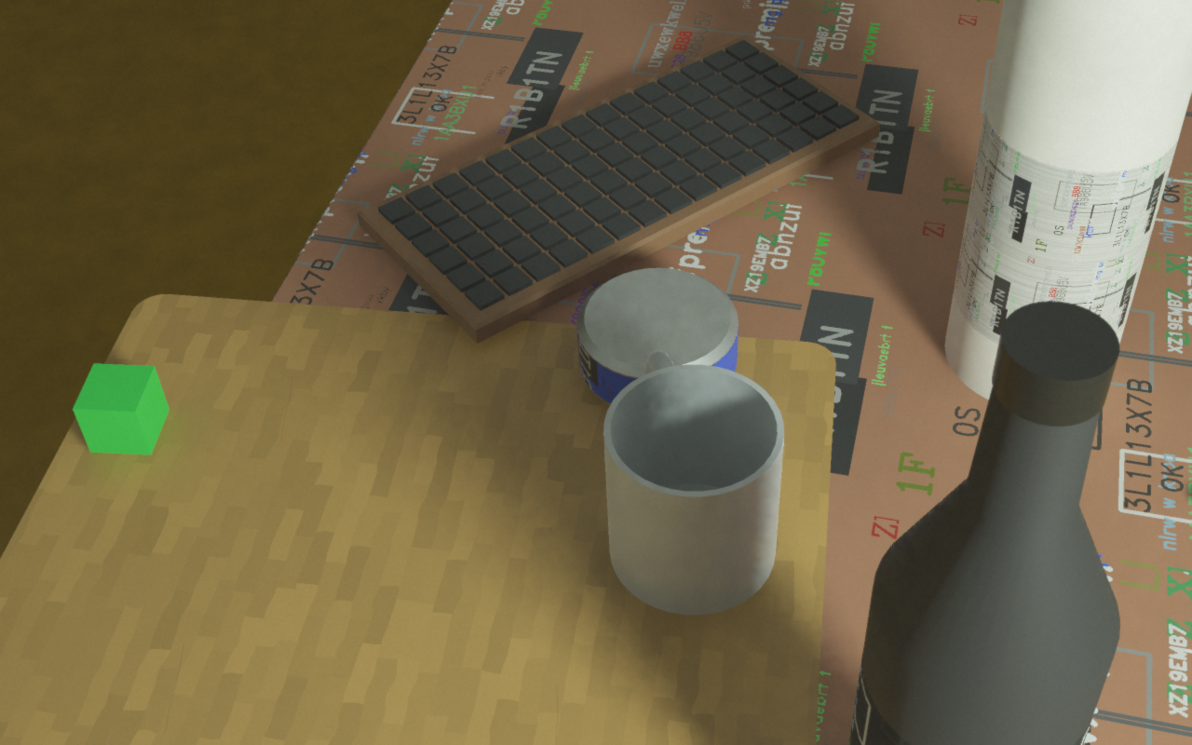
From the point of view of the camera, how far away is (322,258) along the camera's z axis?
0.89 meters

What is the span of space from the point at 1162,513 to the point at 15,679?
54.6 centimetres

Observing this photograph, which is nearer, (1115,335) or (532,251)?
(1115,335)

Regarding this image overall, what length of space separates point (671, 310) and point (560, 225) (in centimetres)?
11.7

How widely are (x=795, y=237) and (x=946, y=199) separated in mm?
98

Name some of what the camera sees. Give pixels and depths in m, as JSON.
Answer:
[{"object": "block", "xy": [121, 409], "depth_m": 0.766}, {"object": "can", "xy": [652, 324], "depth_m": 0.792}]

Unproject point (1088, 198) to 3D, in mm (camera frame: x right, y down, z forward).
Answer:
(223, -79, 687)

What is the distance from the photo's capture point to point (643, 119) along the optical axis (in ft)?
3.12

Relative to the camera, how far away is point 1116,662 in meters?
0.68

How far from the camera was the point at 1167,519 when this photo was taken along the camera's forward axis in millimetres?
733

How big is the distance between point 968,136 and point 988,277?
0.23m

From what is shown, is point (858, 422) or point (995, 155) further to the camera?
point (858, 422)

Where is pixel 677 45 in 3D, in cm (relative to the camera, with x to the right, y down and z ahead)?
(5.6, -22.4, 103.9)

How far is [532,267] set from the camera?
0.85 metres

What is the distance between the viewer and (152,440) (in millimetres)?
788

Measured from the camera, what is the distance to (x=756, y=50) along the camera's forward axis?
3.281ft

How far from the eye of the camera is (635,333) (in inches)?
30.99

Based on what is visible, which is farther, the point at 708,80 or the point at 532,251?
the point at 708,80
